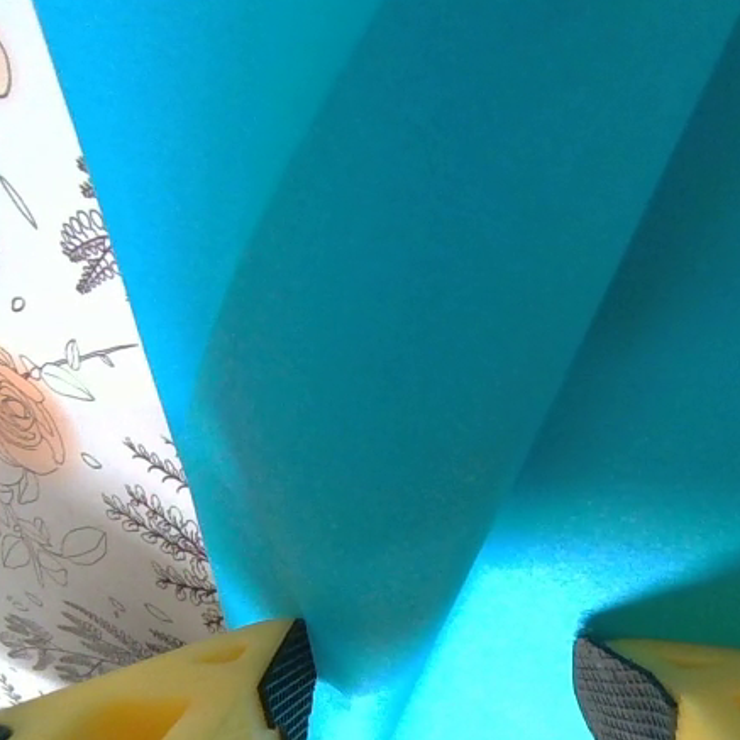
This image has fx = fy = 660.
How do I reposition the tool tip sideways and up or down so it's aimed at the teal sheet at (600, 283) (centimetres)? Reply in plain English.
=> 1.2 centimeters right and 5.4 centimeters up.
